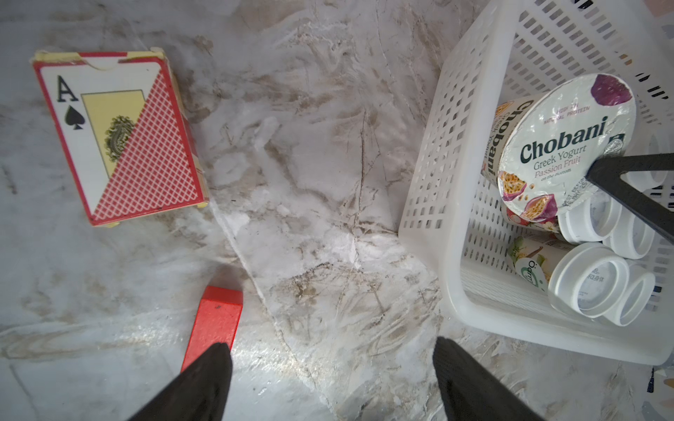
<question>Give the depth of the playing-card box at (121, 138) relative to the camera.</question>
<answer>About 14.5 cm</answer>
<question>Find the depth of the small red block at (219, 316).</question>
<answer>About 16.1 cm</answer>
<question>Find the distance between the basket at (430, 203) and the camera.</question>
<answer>About 17.5 cm</answer>
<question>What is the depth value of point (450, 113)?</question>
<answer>About 18.2 cm</answer>
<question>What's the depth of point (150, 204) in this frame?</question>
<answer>About 15.2 cm</answer>
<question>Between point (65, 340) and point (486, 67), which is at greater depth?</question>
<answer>Point (65, 340)</answer>
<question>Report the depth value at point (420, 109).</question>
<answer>About 24.4 cm</answer>
